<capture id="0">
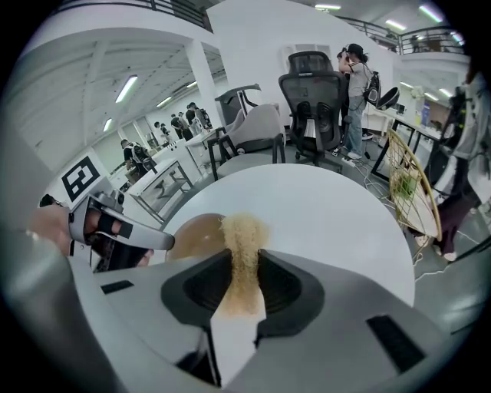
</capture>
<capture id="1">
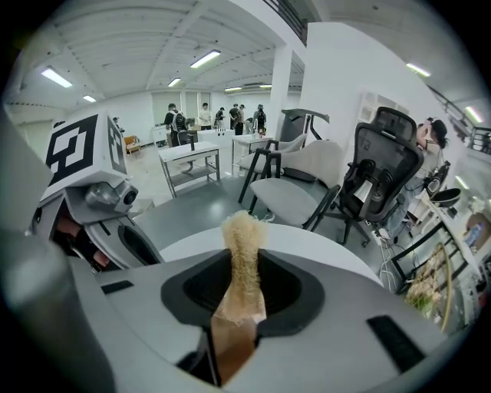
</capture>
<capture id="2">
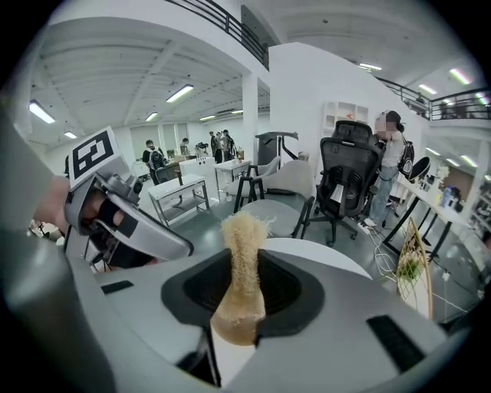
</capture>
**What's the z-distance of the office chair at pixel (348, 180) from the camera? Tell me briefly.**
Estimated at 79.5 cm.

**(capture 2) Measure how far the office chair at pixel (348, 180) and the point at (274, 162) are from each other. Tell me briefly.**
Roughly 69.3 cm in a straight line.

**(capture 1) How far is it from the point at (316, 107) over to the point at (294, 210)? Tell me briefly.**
I'd say 275.4 cm.

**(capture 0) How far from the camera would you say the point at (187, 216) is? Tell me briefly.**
It's 26.4 cm away.

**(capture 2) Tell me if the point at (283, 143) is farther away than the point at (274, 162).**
yep

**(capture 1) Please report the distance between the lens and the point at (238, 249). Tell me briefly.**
Estimated at 10.3 cm.

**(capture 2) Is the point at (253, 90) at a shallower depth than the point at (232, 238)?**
nope

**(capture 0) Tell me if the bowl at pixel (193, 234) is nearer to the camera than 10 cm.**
nope

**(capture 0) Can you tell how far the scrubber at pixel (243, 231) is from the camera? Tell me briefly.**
It's 10.7 cm away.

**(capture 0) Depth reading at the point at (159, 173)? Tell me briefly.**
The depth is 116.2 cm.

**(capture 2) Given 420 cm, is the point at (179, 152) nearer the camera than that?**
nope

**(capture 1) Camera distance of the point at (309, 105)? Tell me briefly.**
I'd estimate 206.4 cm.

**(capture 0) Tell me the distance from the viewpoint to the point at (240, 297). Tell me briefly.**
It's 9.6 cm away.

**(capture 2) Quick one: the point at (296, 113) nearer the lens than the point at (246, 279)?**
nope

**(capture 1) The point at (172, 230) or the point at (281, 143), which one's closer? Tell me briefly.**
the point at (172, 230)

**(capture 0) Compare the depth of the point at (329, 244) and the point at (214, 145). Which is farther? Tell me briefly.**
I'd go with the point at (214, 145).

